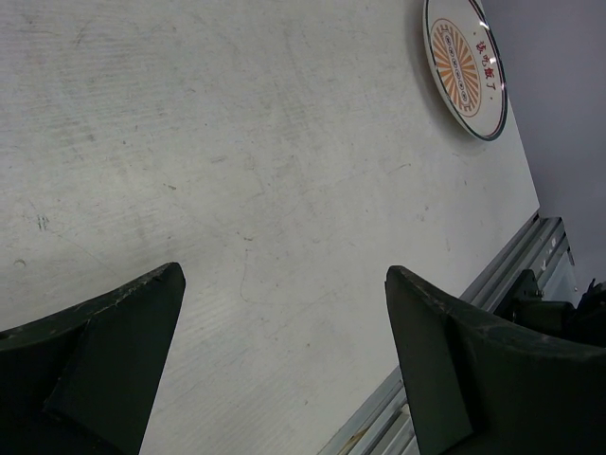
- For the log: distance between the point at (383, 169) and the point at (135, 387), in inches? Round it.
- 11 inches
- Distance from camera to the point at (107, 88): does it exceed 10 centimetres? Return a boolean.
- true
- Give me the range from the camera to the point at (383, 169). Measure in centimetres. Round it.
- 34 centimetres
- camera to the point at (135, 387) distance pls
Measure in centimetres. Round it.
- 11 centimetres
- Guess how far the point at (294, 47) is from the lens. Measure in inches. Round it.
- 11 inches
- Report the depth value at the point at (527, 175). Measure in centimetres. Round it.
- 59 centimetres
